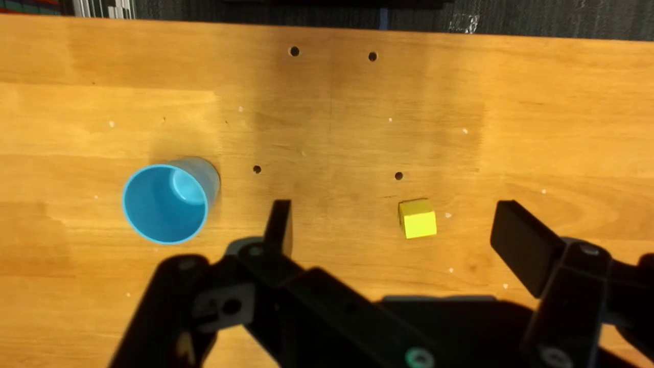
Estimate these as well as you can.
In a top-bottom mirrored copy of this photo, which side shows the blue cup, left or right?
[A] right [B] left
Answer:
B
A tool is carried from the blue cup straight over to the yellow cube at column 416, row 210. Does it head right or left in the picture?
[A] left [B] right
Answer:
B
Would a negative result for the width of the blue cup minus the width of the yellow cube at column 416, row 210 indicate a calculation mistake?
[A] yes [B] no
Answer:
A
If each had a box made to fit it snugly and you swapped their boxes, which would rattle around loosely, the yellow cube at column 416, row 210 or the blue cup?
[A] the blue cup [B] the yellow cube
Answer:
B
